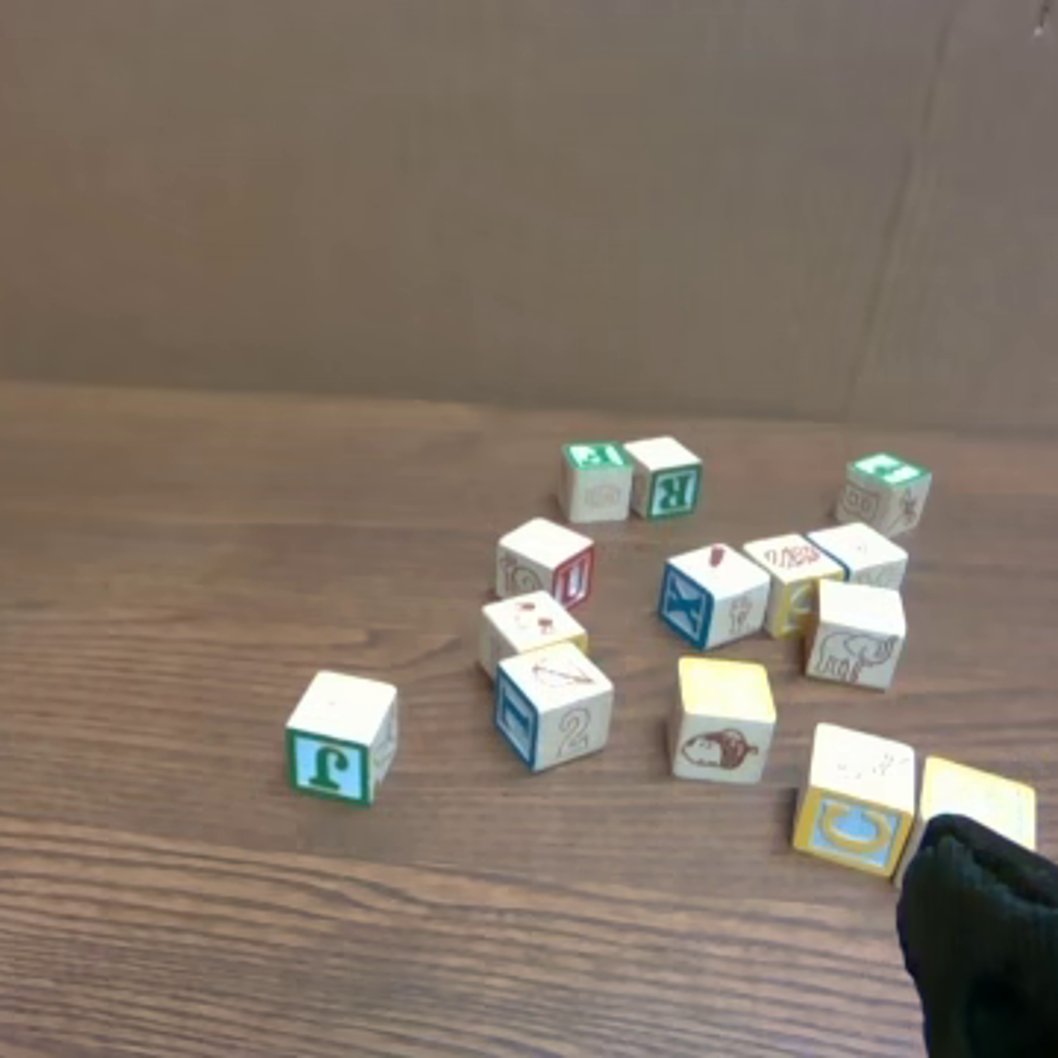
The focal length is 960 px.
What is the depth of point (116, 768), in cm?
34.1
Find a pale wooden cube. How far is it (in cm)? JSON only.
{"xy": [342, 724], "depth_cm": 31.5}
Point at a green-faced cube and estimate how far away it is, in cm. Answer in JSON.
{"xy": [891, 483], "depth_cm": 45.6}
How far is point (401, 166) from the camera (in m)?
0.58
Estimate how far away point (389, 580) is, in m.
0.44
